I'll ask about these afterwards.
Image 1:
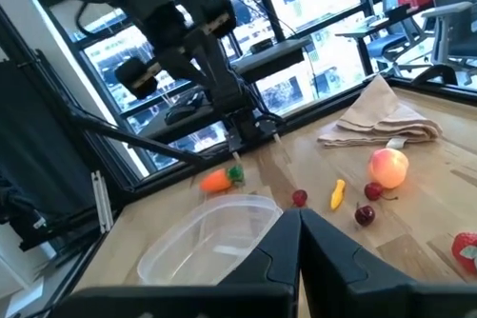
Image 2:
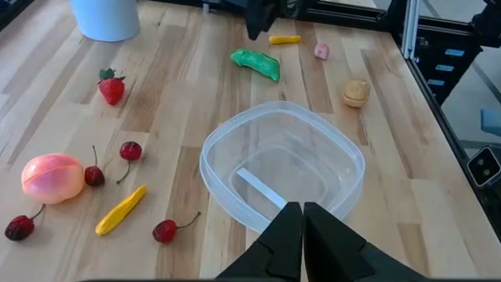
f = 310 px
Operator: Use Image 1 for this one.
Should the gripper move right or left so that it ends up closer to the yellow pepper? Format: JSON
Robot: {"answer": "right"}
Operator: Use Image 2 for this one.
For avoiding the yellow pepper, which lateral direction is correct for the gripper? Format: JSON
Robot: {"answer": "right"}
